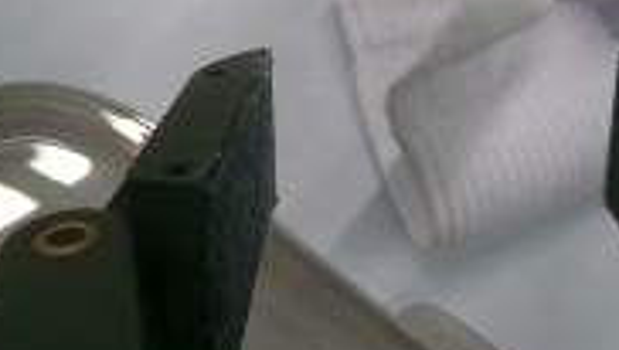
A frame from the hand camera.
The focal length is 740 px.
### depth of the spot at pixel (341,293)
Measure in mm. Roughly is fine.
153

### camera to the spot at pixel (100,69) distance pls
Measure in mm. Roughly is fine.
160

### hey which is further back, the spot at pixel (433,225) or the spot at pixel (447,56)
spot at pixel (433,225)

